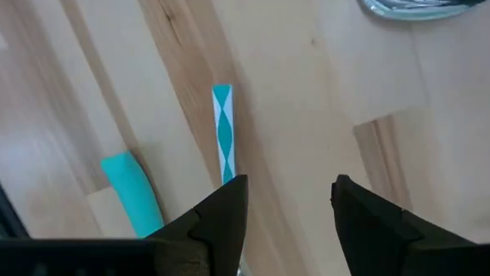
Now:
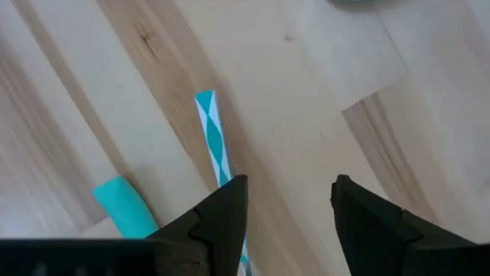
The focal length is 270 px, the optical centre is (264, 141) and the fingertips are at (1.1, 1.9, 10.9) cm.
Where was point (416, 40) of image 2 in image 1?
[444, 70]
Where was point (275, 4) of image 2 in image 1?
[308, 6]
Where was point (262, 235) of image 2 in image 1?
[255, 231]
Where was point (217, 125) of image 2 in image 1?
[229, 120]
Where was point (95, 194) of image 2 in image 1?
[102, 164]
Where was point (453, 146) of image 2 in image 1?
[454, 182]
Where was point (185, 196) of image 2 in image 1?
[187, 178]
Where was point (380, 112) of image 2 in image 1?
[390, 135]
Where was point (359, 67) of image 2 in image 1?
[379, 87]
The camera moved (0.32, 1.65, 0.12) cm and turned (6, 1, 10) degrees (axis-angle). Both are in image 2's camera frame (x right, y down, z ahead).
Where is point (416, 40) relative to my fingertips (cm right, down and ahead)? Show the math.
Match in image 1: (444, 70)
Lens distortion: small
With the camera's turn undone = (444, 70) rotated by (-6, -1, -10) degrees = (421, 72)
Disparity in y = 72 - 40 = 32 px
Pixels from centre = 72 - 141 = -69 px
Depth = (focal length · move down - pixels from centre · move ahead) / disparity = (270 · 1.65 - (-69) · 0.12) / 32 = (445.5 - (-8.28)) / 32 = 453.78 / 32 = 14.2 cm
Right of the camera = (x - centre x) · depth / focal length = (416 - 264) · 14.2 / 270 = 8.0 cm
Down from the camera = (y - centre y) · depth / focal length = (40 - 141) · 14.2 / 270 = -5.3 cm
Offset = (right, down, depth) - fingertips = (8.0, -5.3, 14.2) - (1.1, 1.9, 10.9) = (6.9, -7.2, 3.3) cm
Between the fingers? no
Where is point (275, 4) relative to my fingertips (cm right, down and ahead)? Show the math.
Match in image 1: (308, 6)
Lens distortion: small
With the camera's turn undone = (308, 6) rotated by (-6, -1, -10) degrees = (281, 35)
Disparity in y = 35 - 4 = 31 px
Pixels from centre = 35 - 141 = -106 px
Depth = (focal length · move down - pixels from centre · move ahead) / disparity = (270 · 1.65 - (-106) · 0.12) / 31 = (445.5 - (-12.72)) / 31 = 458.22 / 31 = 14.8 cm
Right of the camera = (x - centre x) · depth / focal length = (275 - 264) · 14.8 / 270 = 0.6 cm
Down from the camera = (y - centre y) · depth / focal length = (4 - 141) · 14.8 / 270 = -7.5 cm
Offset = (right, down, depth) - fingertips = (0.6, -7.5, 14.8) - (1.1, 1.9, 10.9) = (-0.5, -9.4, 3.9) cm
Between the fingers? no
